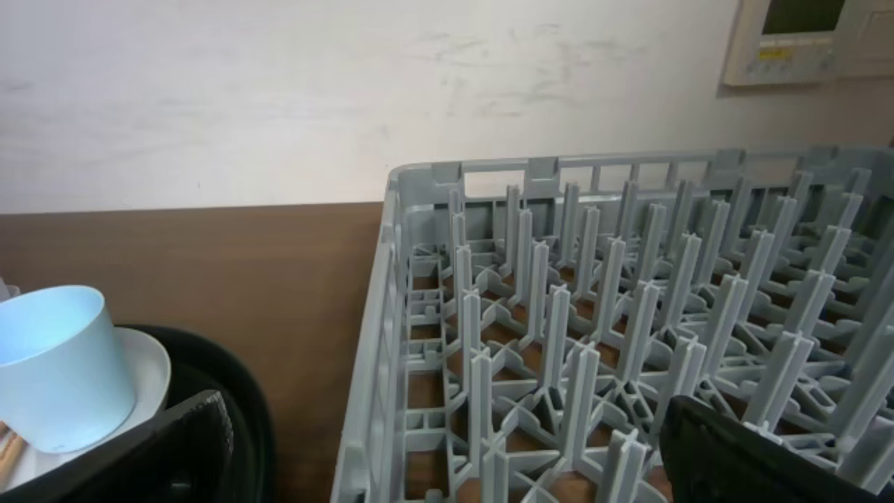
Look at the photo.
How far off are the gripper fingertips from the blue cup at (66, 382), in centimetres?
26.8cm.
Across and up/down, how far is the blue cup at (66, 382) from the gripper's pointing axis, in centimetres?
Left: 21.4cm / down: 10.2cm.
